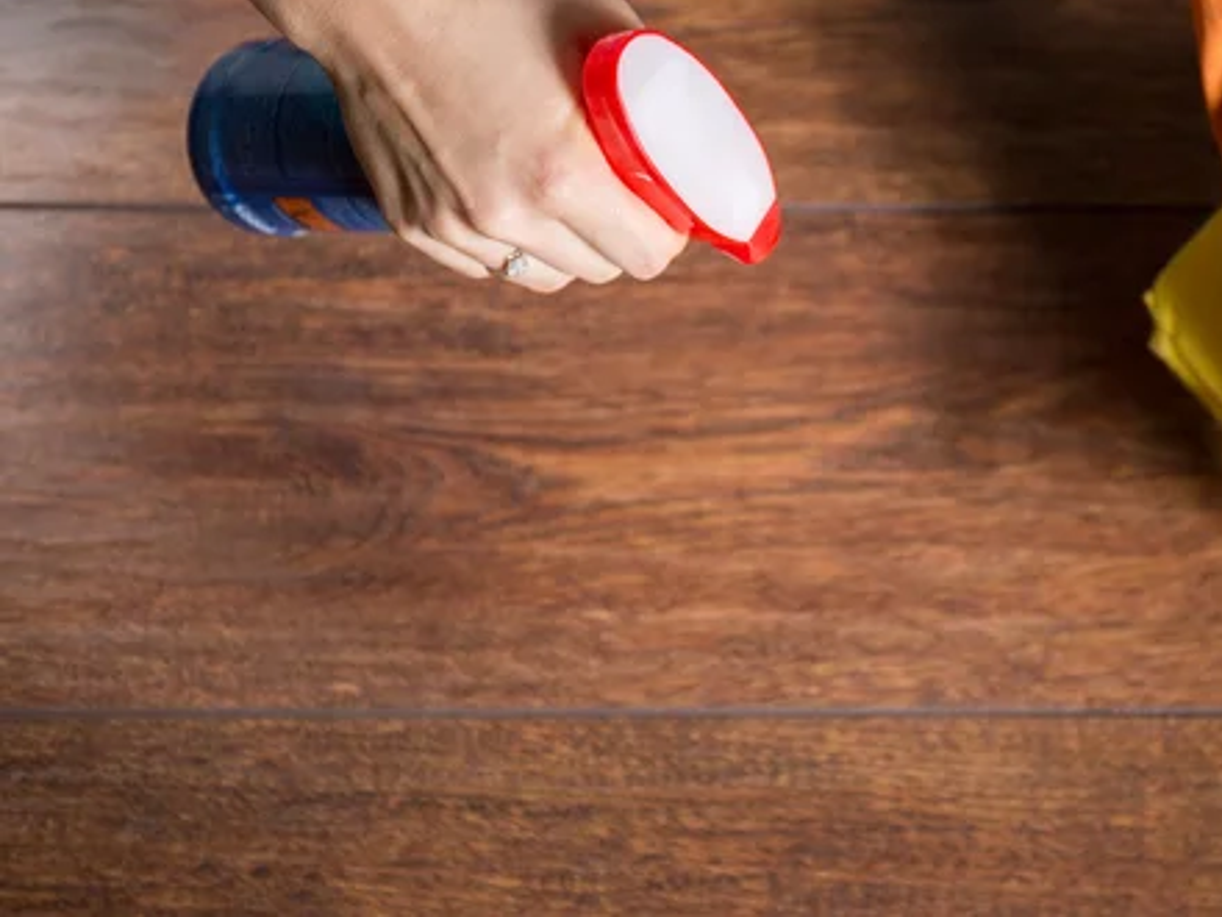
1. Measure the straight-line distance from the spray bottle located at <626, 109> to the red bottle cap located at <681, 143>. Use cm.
~2.1 cm
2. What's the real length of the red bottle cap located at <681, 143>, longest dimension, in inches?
~3.2 in
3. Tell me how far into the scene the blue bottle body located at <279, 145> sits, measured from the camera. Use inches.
~33.8 in
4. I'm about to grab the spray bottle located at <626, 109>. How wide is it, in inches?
~3.4 in
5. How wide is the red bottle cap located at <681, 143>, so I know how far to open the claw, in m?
~0.041 m
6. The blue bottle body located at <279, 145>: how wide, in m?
~0.077 m
